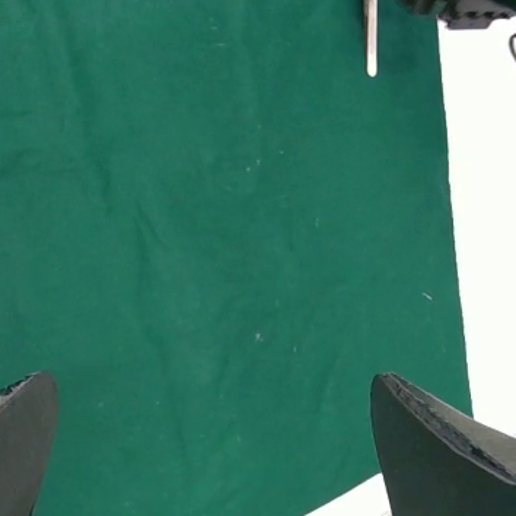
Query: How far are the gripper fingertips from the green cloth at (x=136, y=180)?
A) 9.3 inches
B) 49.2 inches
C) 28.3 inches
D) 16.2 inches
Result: A) 9.3 inches
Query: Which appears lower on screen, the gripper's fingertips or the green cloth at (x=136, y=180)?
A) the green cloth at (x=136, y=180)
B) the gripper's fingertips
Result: B) the gripper's fingertips
